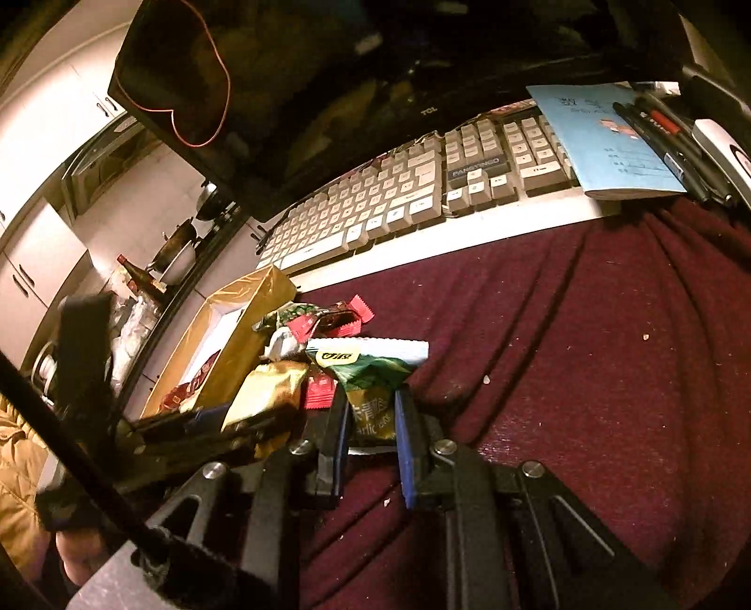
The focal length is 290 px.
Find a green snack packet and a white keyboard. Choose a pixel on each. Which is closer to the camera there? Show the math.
Green snack packet: pixel (371, 367), depth ~ 11.2 cm
White keyboard: pixel (463, 172), depth ~ 21.5 cm
Compare the depths: 11.2 < 21.5
Closer to the camera: green snack packet
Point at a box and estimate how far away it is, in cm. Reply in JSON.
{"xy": [223, 323], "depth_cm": 41.6}
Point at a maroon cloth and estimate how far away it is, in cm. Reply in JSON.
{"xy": [609, 333], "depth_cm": 9.9}
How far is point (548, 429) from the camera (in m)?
0.10
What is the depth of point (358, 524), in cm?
11.3
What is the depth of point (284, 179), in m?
0.38
